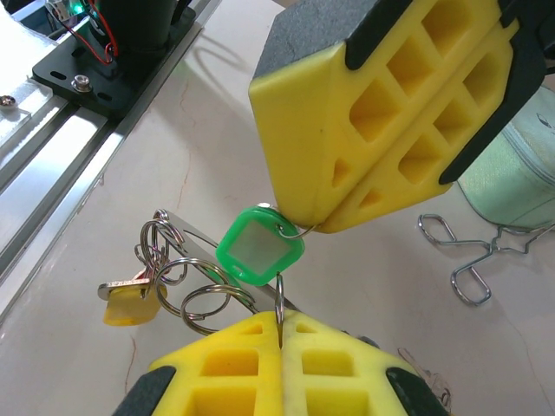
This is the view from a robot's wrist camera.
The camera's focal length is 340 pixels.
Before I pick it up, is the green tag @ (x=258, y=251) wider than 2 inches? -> Nope.
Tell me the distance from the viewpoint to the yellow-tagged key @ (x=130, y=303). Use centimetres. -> About 14.5 centimetres.
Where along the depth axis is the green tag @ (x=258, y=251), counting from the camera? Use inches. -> Looks like 3.8 inches.
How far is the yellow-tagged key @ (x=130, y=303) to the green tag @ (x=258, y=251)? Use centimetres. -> Roughly 8.0 centimetres in a straight line.
